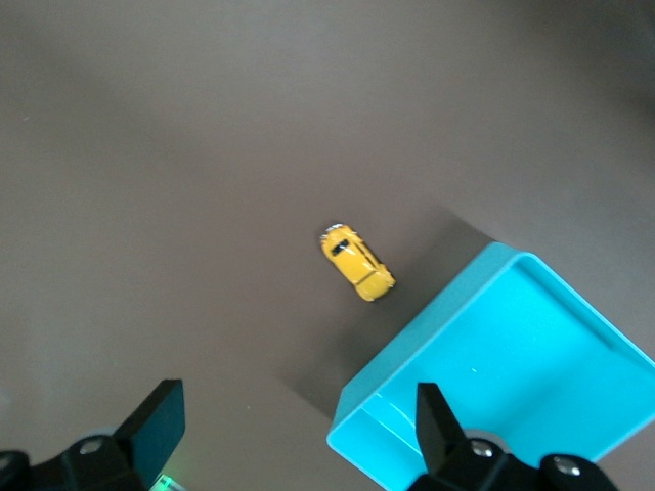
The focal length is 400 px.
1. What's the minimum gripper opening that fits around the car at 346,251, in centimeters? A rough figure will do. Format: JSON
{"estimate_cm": 5}
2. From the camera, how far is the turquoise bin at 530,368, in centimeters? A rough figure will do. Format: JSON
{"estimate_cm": 53}
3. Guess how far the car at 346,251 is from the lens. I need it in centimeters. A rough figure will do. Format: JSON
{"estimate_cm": 49}
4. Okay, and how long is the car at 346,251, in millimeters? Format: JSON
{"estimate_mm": 108}
